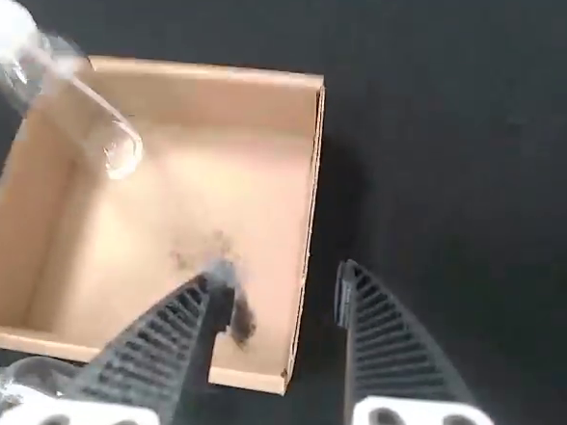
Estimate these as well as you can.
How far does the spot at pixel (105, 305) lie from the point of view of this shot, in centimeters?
24.3 centimeters.
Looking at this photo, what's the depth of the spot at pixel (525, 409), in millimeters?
217 millimeters.
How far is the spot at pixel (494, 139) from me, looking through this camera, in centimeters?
25.6 centimeters.
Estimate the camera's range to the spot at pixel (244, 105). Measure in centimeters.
24.4 centimeters.
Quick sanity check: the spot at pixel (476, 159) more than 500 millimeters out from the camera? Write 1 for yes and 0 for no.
0
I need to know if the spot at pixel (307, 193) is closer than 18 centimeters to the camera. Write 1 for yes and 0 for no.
0
